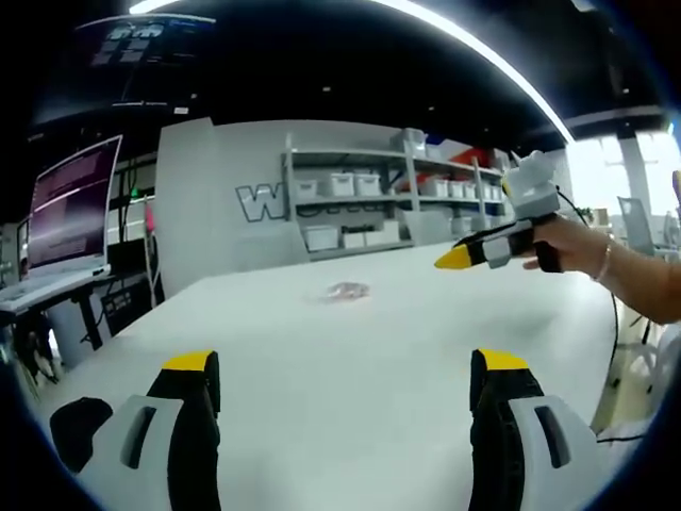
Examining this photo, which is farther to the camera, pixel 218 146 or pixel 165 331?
pixel 218 146

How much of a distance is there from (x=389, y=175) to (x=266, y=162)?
1873mm

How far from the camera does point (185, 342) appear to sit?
27.5 cm

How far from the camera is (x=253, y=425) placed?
0.13 m

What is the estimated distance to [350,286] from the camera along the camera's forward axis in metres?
0.50

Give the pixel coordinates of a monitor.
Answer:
[69,208]

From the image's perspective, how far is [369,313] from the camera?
1.224ft

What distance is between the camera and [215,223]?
96.41 inches

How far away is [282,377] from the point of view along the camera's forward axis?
0.667ft

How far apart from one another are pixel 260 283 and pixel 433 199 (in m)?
2.97

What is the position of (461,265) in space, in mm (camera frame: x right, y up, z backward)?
(141, -13, -247)

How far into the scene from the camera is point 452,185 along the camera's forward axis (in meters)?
3.19

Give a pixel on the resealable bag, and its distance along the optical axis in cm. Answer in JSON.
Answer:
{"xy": [347, 291], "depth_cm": 48.9}

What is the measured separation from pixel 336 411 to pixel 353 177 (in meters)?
2.55

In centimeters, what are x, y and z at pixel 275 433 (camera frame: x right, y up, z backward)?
(-5.2, -13.3, -12.3)

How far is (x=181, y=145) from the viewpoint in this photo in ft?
6.89

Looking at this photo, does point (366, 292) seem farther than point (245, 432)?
Yes

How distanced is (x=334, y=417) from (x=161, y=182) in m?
3.13

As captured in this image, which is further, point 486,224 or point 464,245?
point 486,224
